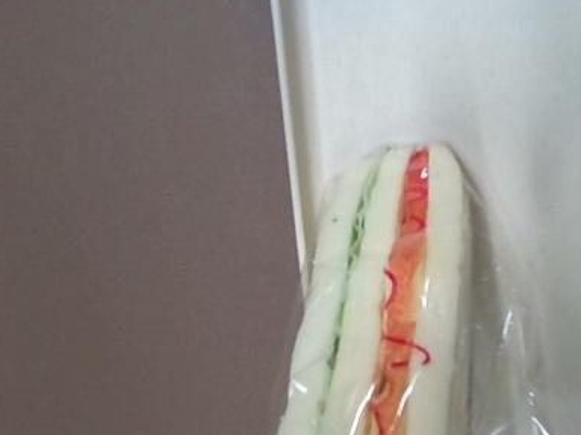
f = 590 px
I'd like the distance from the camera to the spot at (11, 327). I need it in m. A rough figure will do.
0.30
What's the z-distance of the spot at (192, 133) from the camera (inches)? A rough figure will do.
10
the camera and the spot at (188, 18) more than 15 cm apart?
yes
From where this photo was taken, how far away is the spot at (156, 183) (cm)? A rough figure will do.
26
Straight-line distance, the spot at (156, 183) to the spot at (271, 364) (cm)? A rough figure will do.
9
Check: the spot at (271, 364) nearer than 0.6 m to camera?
yes
